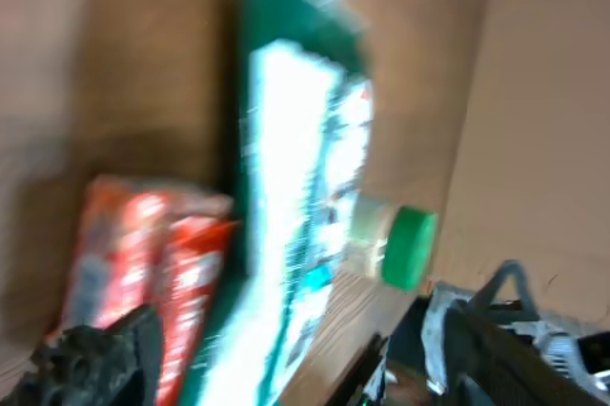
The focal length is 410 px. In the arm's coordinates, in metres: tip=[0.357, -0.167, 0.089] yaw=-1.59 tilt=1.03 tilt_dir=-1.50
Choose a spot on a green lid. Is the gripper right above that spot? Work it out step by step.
Green lid: pixel (410, 240)
Going straight down, the gripper lands at: (53, 215)
Offset right in the picture ~ 0.201 m
Offset up in the picture ~ -0.087 m
Picture right, in the arm's axes = (cos(yaw), sin(yaw)) = (cos(-1.59), sin(-1.59)) = (-0.019, -1.000)
Picture up, in the arm's axes = (-sin(yaw), cos(yaw)) = (1.000, -0.019)
Move = offset right * picture right + offset up * picture up = 0.201 * (-0.019, -1.000) + (-0.087) * (1.000, -0.019) = (-0.091, -0.199) m
Goal = tip + move = (0.357, -0.167) + (-0.091, -0.199) = (0.266, -0.366) m
Length of the move = sqrt((-0.091)**2 + (-0.199)**2) = 0.219 m
Lined up (within 0.02 m)? 0.219 >= 0.02, so no
